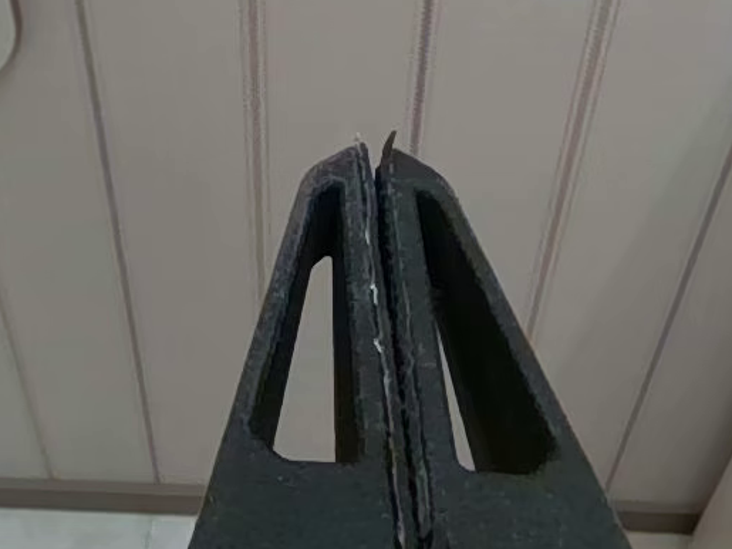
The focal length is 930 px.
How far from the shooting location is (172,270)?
73.7cm

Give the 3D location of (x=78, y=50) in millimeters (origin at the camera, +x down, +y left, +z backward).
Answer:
(-150, 196, -588)

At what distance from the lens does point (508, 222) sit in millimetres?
705

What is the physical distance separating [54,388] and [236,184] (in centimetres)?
33.4

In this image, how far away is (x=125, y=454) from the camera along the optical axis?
953 mm

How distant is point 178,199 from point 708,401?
55.0 cm

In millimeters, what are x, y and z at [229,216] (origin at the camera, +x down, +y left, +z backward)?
(-43, 110, -695)

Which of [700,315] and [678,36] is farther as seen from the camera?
[700,315]

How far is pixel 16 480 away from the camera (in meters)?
1.00

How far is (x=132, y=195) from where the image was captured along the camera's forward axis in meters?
0.68

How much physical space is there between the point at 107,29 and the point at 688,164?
42.2cm

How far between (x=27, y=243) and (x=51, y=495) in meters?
0.43

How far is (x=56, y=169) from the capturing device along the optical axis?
660mm

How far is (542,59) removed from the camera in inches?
23.50

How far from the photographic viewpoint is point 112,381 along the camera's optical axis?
85.2 centimetres

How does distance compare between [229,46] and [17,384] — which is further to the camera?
[17,384]

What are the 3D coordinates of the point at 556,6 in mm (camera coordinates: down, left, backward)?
(-166, -115, -570)

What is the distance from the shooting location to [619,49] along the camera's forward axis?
594mm

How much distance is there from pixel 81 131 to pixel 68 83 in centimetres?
4.2

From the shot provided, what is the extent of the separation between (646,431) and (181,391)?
0.46 meters
